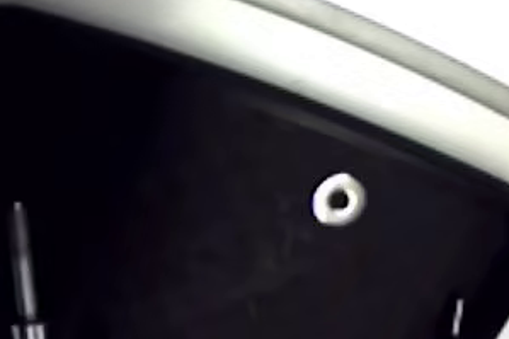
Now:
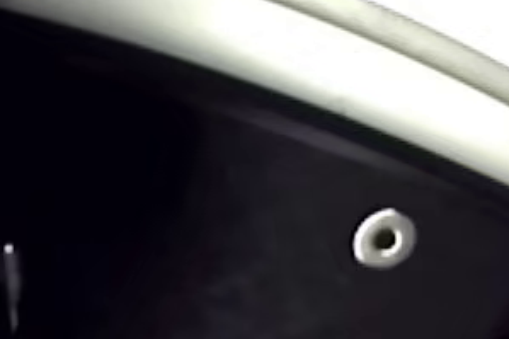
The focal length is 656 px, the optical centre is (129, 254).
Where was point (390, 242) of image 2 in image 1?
[344, 203]
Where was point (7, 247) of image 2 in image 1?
[16, 205]
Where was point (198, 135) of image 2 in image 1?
[180, 111]
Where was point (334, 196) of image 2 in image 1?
[295, 163]
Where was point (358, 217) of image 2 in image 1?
[315, 180]
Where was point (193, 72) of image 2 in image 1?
[176, 58]
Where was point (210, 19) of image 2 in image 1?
[190, 16]
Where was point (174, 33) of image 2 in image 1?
[160, 27]
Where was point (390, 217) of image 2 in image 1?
[344, 180]
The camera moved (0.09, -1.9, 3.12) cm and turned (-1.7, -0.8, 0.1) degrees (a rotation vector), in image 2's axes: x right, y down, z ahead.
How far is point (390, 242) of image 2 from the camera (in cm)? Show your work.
In image 1: (344, 203)
Lens distortion: too large to triangulate
Estimated depth: about 16.9 cm
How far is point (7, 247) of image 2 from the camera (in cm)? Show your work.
In image 1: (16, 205)
Lens distortion: small
Without the rotation = (16, 205) rotated by (1.7, 0.8, -0.1) degrees = (25, 186)
Disparity in y = 186 - 247 = -61 px
Pixels from centre = 186 - 254 = -68 px
Depth = (focal length * move down - pixels from centre * move ahead) / disparity = (656 * (-1.9) - (-68) * 3.12) / (-61) = (-1246.4 - (-212.16)) / (-61) = -1034.24 / (-61) = 17.0 cm
